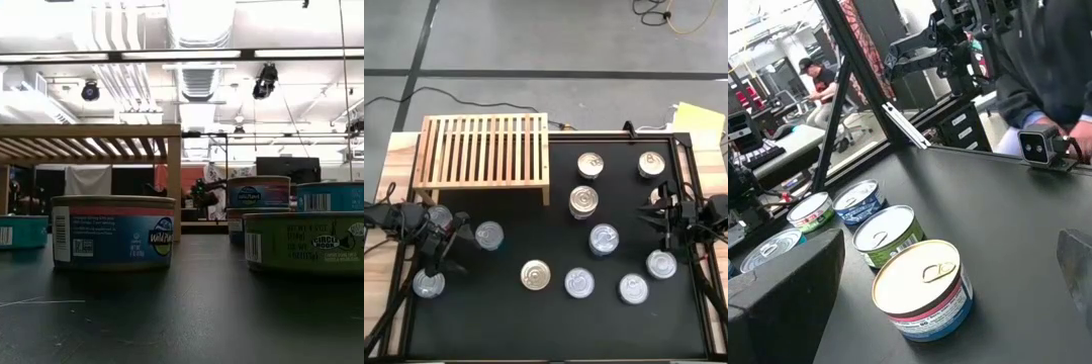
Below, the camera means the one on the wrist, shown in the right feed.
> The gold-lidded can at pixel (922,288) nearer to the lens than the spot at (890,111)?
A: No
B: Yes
B
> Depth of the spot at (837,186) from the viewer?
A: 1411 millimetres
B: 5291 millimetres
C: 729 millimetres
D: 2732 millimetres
C
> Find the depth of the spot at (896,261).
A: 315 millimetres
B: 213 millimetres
A
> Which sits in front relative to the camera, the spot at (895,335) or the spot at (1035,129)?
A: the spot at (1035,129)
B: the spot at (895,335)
B
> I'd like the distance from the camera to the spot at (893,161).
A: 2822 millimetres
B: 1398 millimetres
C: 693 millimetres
C
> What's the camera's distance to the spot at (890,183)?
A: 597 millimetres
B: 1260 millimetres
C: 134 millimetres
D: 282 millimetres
A
